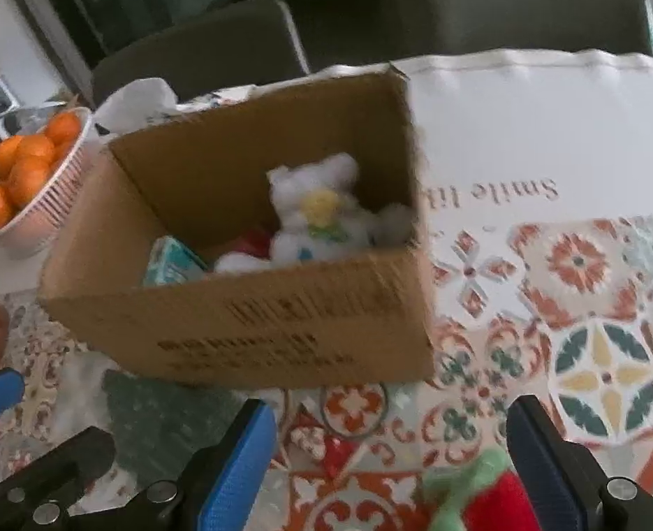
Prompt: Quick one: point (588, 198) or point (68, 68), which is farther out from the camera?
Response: My answer is point (68, 68).

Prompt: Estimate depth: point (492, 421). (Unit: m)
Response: Approximately 0.256 m.

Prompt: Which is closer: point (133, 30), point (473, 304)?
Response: Point (473, 304) is in front.

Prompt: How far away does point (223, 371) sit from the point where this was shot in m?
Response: Maybe 0.281 m.

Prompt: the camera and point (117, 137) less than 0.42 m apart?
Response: yes

